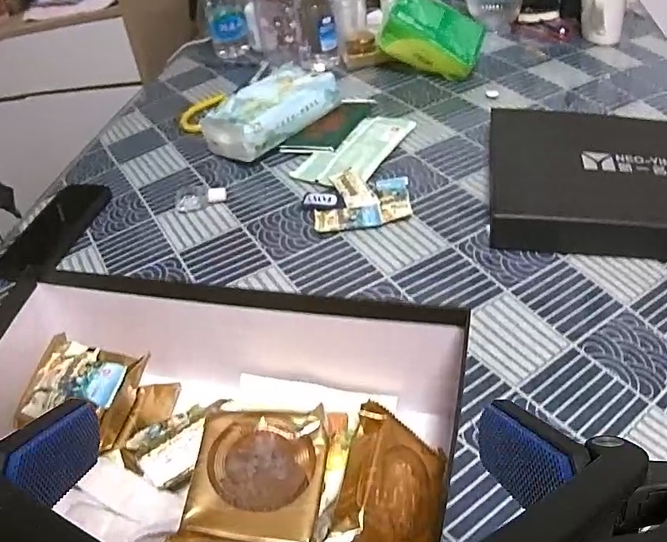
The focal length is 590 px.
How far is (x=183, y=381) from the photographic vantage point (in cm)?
43.3

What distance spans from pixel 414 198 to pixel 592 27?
51.6 centimetres

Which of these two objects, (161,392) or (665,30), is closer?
(161,392)

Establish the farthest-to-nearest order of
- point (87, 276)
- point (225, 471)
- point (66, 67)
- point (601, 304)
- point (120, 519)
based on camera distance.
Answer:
point (66, 67) → point (601, 304) → point (87, 276) → point (120, 519) → point (225, 471)

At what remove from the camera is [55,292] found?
1.340 feet

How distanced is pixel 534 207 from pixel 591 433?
0.210 m

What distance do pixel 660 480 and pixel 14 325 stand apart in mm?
419

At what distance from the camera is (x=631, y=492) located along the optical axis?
75 millimetres

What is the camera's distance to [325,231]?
57.5 cm

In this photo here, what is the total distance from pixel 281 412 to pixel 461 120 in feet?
1.636

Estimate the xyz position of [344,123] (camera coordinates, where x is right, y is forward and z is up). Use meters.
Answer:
(0.014, 0.697, 0.176)

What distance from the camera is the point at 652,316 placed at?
17.76 inches

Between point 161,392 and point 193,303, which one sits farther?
point 161,392

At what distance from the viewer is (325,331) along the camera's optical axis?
366 mm

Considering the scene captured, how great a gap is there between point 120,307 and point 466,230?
12.70 inches

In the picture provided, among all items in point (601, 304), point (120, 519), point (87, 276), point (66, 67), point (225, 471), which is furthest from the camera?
point (66, 67)

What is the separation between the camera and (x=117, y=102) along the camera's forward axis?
1.076 meters

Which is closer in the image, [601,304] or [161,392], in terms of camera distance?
[161,392]

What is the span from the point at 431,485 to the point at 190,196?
43.3cm

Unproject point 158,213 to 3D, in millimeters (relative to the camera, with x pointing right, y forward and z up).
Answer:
(-191, 632, 63)

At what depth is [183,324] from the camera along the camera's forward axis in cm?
39.3

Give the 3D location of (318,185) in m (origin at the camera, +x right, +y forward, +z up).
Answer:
(-0.016, 0.632, 0.091)

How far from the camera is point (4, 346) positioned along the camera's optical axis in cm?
37.6
